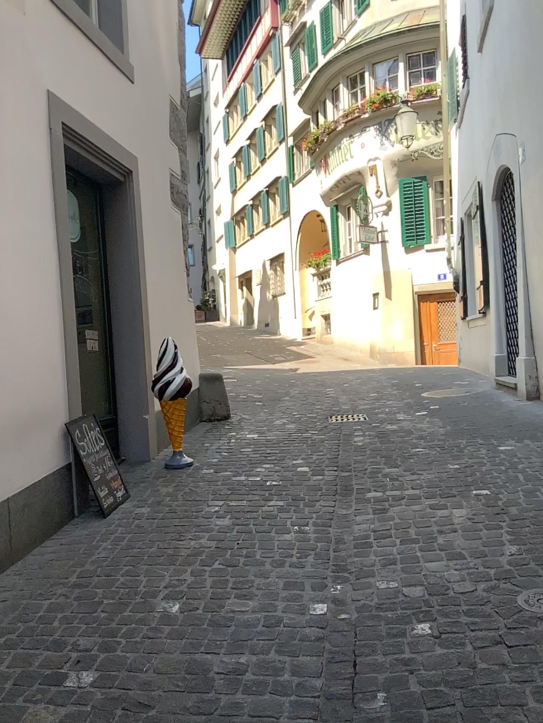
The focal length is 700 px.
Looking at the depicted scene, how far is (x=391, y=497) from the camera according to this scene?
4035 mm

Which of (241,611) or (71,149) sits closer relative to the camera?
(241,611)

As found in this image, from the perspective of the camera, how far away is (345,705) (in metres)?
2.13

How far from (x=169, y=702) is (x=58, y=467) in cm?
201

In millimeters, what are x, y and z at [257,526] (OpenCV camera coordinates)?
(-75, 885, 3700)

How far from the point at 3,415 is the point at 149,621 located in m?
1.35

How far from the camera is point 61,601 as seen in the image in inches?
116

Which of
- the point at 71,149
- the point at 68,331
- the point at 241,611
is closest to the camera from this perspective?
the point at 241,611

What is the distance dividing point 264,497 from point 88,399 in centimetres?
132

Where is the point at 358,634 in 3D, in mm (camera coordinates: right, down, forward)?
(319, 1001, 2534)

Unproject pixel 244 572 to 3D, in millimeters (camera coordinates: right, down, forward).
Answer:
(-122, 953, 3118)

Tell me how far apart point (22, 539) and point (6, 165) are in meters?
1.92

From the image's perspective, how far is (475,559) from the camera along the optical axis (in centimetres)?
307

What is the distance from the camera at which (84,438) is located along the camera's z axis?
13.7 feet

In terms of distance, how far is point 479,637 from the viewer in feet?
7.94

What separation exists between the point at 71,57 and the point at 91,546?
10.1ft

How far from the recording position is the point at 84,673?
7.79 feet

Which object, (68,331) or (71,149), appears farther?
(71,149)

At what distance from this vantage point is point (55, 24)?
4241 mm

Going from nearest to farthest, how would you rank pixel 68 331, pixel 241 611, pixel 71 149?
pixel 241 611, pixel 68 331, pixel 71 149

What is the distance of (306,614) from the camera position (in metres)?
2.70

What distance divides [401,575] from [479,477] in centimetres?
146
